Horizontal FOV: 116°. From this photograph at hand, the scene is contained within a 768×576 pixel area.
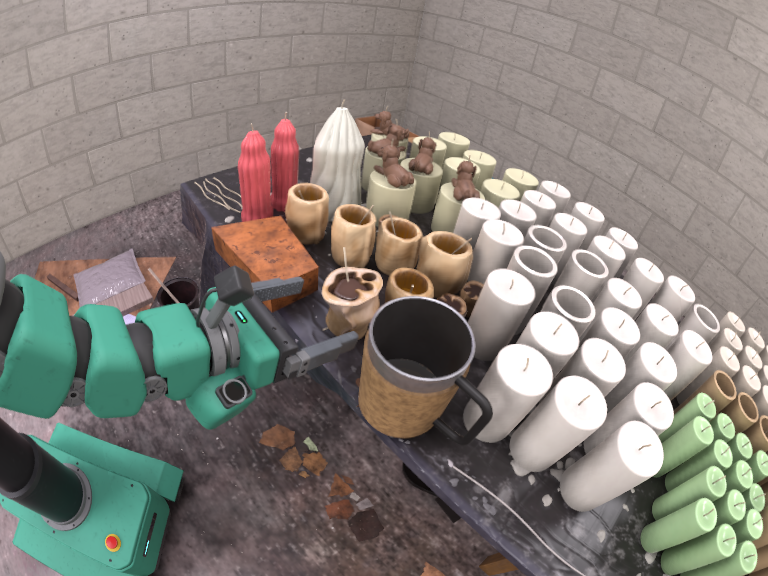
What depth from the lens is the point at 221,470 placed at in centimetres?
103.0

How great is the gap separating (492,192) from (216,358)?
1.768 feet

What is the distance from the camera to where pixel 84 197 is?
65.80 inches

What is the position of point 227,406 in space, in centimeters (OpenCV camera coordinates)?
(-13.9, 10.5, 30.6)

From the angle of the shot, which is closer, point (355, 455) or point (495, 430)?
point (495, 430)

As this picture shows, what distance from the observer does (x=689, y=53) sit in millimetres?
1308

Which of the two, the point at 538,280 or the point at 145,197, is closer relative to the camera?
the point at 538,280

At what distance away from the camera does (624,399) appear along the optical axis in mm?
362

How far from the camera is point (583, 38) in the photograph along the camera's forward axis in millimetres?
1745

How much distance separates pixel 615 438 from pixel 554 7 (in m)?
2.56

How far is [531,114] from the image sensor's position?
2.27 metres

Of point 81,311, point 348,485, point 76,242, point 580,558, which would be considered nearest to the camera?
point 81,311

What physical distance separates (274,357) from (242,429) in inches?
38.92

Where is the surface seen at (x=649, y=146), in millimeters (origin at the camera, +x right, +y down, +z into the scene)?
(1579, -841, 1757)

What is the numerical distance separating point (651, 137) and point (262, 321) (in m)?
2.37

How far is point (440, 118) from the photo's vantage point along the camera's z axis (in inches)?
112.63

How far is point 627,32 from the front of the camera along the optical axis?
1.52 metres

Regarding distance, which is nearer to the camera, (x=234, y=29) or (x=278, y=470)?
(x=278, y=470)

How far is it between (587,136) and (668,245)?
863mm

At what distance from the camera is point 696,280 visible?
1.81 meters

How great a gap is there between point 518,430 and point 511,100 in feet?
8.36

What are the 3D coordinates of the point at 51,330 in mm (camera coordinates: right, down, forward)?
(-220, 28, 181)

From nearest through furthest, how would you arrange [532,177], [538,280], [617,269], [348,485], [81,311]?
1. [81,311]
2. [538,280]
3. [617,269]
4. [532,177]
5. [348,485]
